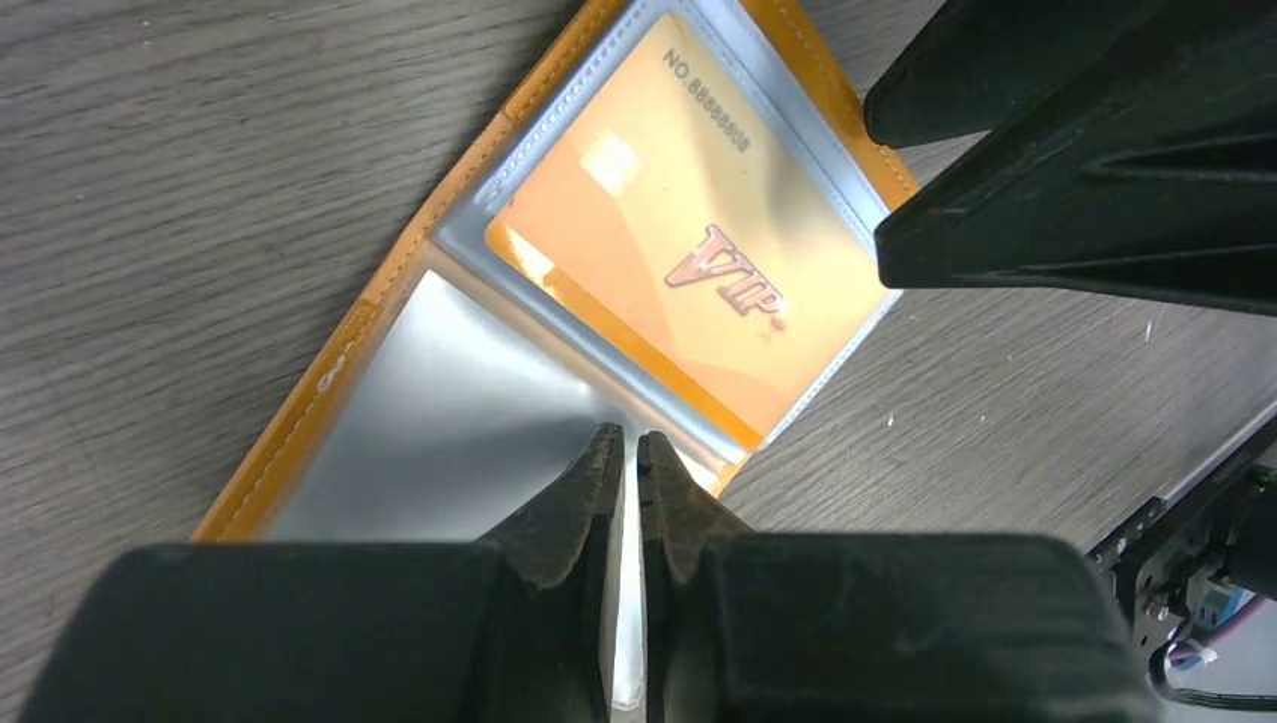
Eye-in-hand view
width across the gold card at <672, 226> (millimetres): 56
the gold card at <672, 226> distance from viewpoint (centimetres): 13.4
